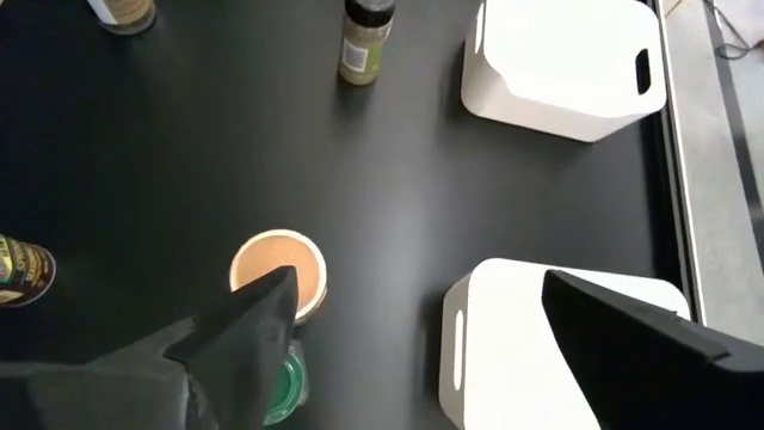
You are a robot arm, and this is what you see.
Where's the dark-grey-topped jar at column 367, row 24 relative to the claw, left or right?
left
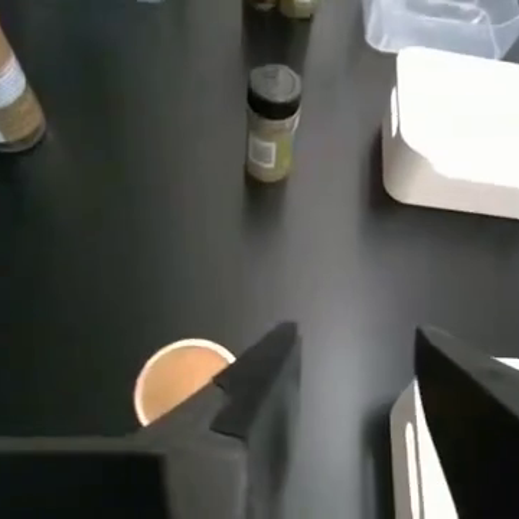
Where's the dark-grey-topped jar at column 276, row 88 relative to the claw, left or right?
left
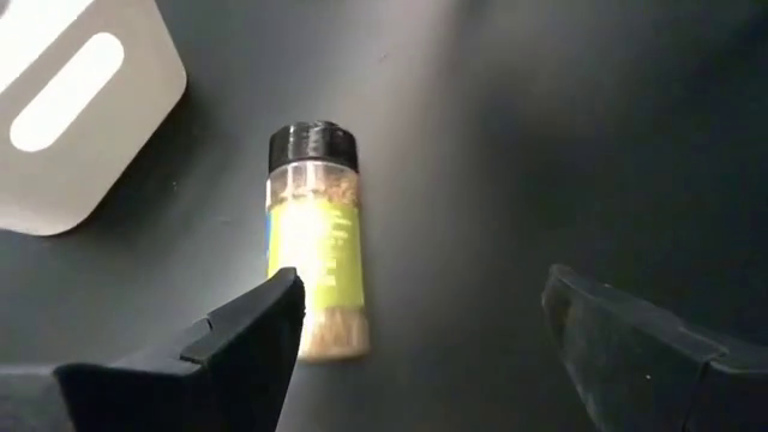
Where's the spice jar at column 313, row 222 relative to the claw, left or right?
left
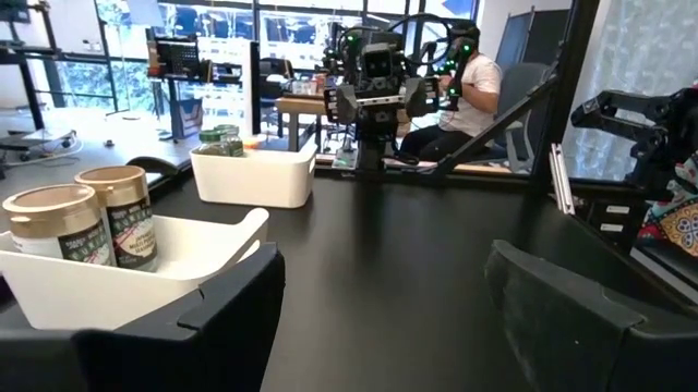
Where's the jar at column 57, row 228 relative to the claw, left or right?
left
